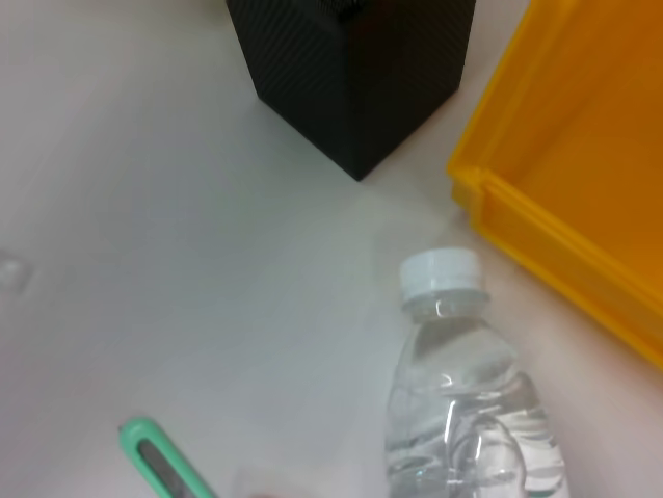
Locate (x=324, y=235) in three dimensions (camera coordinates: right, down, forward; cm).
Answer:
(-0.3, -0.6, 28.5)

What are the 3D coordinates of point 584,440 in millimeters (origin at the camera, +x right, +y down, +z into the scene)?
(99, 75, 246)

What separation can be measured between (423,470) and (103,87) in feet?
0.791

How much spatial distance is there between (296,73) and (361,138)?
0.120 feet

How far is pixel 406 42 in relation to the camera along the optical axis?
229mm

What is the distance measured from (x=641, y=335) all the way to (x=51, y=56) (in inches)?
12.08

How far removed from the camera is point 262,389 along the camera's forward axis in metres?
0.264

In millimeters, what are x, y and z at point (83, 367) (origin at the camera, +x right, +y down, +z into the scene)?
(-106, 51, 274)

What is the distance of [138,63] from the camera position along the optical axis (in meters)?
0.327

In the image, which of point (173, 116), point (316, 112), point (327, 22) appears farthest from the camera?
point (173, 116)

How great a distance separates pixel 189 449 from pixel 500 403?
12.8cm

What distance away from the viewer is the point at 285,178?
0.974ft

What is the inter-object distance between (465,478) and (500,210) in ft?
0.303

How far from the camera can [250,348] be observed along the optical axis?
27.0 cm

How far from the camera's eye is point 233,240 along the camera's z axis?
0.288 meters

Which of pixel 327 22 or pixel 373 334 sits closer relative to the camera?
pixel 327 22

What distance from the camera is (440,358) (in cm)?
22.2

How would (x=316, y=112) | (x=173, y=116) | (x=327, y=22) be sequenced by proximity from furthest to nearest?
(x=173, y=116) → (x=316, y=112) → (x=327, y=22)

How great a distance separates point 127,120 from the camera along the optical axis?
0.315 meters

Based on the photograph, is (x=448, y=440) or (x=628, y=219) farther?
(x=628, y=219)

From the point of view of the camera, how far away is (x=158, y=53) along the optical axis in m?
0.328

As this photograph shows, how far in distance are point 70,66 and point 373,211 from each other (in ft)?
0.582

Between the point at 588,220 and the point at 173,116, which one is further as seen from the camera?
the point at 173,116
